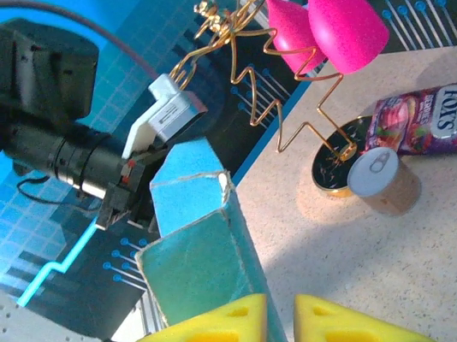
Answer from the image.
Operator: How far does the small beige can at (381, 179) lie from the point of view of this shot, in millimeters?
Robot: Approximately 421mm.
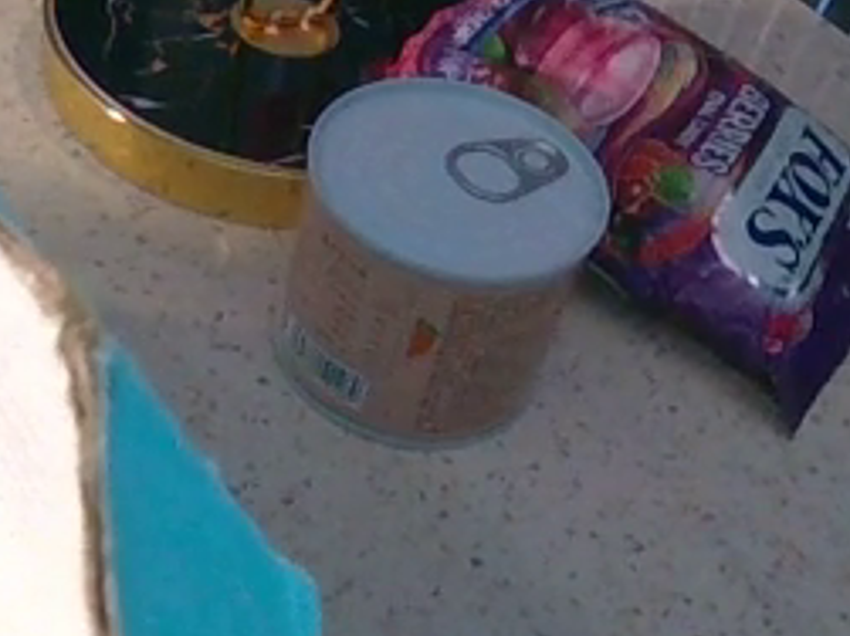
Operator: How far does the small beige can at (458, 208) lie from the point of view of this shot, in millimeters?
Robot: Approximately 320mm.
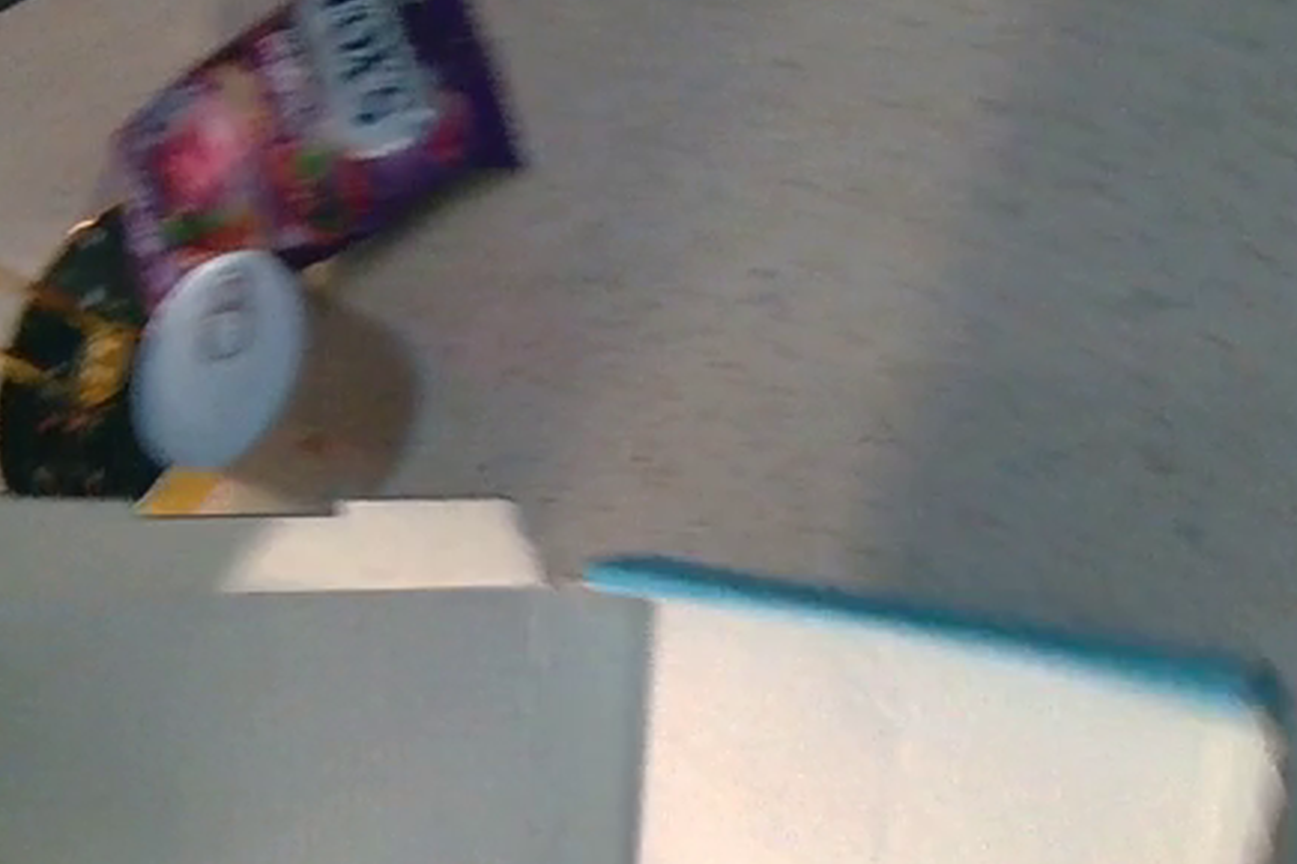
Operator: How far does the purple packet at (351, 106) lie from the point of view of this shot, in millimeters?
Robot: Approximately 416mm.
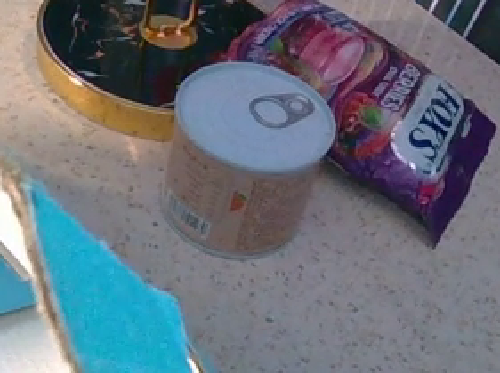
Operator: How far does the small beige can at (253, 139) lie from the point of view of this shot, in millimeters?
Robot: Approximately 313mm.
